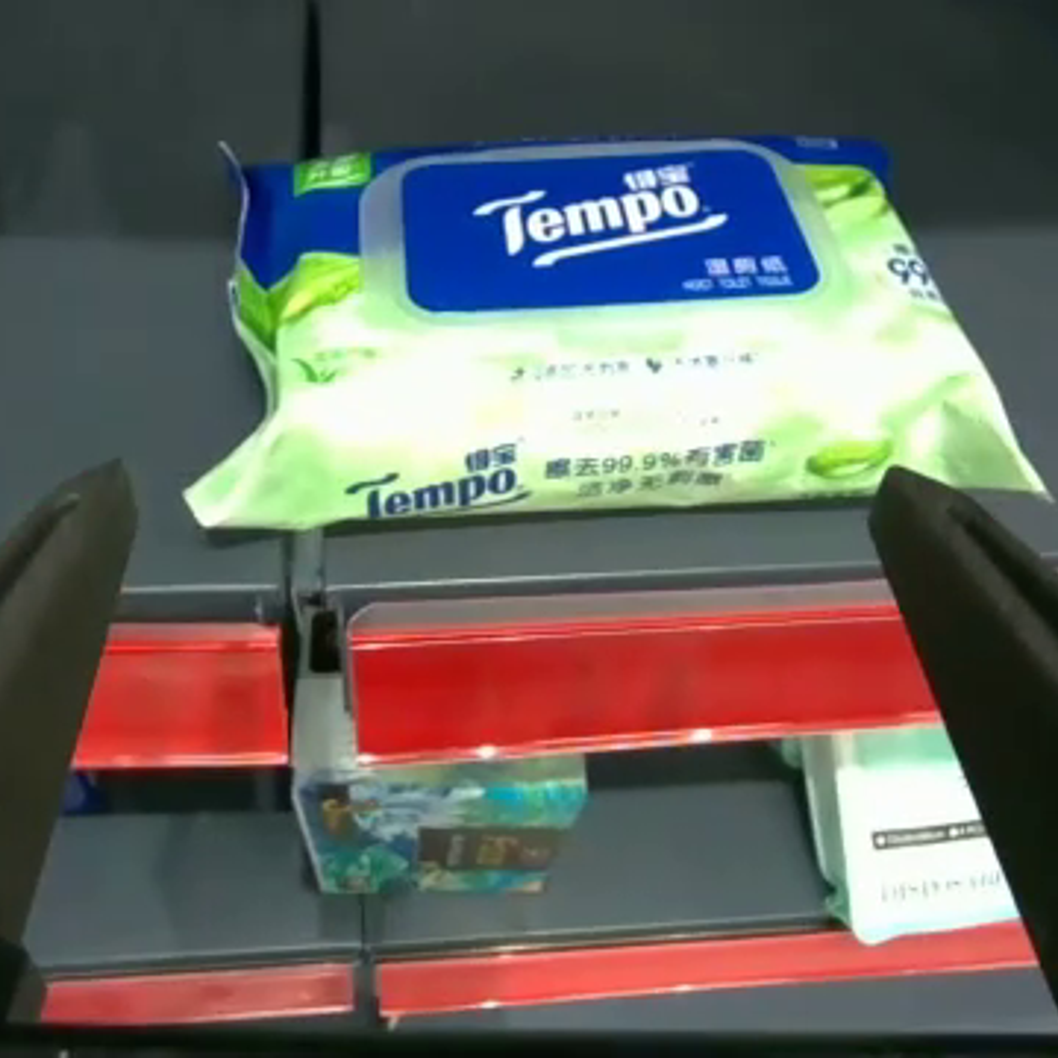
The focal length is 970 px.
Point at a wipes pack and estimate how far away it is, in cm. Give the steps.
Pixel: (562, 324)
Edges: (249, 344), (944, 308)
Apparent span = sqrt((944 - 249)^2 + (344 - 308)^2) = 696 px
Physical span: about 16.6 cm
Depth = focal length * physical span / apparent span = 970 * 16.6 / 696 = 23.1 cm
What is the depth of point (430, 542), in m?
0.24
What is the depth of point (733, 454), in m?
0.23
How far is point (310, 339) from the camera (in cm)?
22.4
